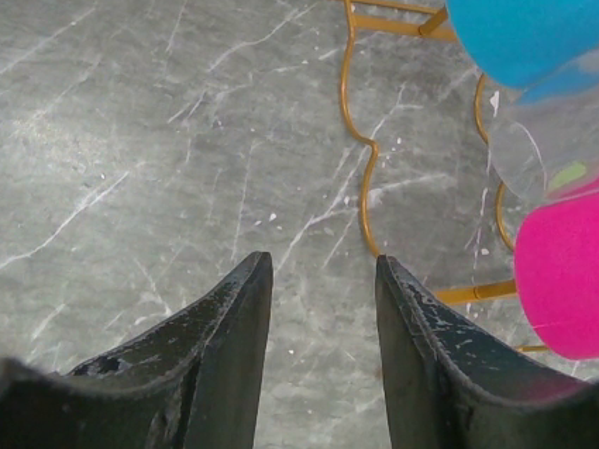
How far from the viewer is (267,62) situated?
45.6cm

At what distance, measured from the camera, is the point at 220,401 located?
0.093 m

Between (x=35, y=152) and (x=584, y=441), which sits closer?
(x=584, y=441)

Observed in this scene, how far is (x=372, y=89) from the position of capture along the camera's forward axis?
1.614ft

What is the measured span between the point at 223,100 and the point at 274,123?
44 mm

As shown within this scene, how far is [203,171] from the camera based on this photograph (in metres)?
0.414

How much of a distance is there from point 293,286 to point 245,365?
11.95 inches

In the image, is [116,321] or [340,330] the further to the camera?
[340,330]

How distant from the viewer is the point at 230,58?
1.456 ft

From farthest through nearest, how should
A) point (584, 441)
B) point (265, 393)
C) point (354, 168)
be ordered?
point (354, 168) > point (265, 393) > point (584, 441)

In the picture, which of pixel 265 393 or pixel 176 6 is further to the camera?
pixel 176 6

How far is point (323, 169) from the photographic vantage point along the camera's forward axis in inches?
17.82

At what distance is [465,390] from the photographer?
0.215ft

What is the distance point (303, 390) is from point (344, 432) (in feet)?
0.145

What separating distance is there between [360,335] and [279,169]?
0.475ft

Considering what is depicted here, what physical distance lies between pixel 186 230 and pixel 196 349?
319 millimetres

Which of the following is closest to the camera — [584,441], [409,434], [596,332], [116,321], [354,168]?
[584,441]

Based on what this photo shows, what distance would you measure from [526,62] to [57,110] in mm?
305

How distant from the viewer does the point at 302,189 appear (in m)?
0.442

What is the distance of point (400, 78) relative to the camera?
507 millimetres

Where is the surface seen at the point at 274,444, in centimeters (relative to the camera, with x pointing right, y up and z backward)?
(-1.7, -15.2, -38.8)

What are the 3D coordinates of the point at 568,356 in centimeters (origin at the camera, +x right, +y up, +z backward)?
(13.0, -6.4, -26.1)

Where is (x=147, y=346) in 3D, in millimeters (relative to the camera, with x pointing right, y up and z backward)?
(-24, -19, -89)
